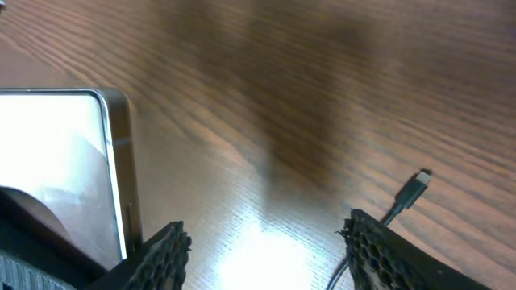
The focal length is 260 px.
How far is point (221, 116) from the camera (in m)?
0.259
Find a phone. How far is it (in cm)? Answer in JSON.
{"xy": [67, 163], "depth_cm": 8.1}
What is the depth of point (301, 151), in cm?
23.0
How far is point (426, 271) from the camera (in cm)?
5.7
